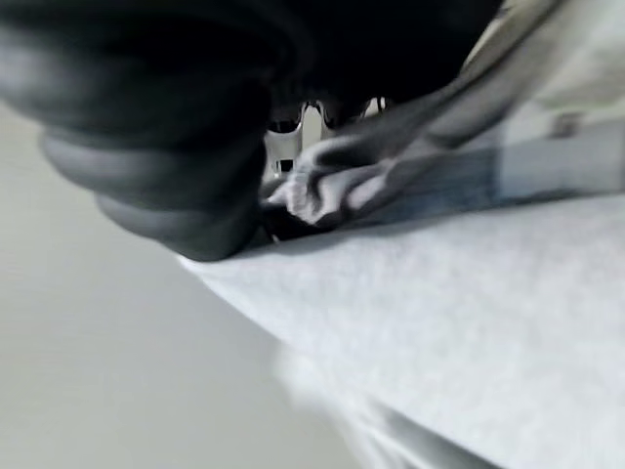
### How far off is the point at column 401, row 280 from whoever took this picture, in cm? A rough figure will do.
9 centimeters

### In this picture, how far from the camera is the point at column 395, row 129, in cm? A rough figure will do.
12 centimeters

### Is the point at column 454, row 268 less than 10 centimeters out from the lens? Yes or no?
yes

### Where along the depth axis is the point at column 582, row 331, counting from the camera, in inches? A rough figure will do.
3 inches

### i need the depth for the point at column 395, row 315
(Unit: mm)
88 millimeters

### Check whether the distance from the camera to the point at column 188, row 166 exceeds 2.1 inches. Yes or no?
yes

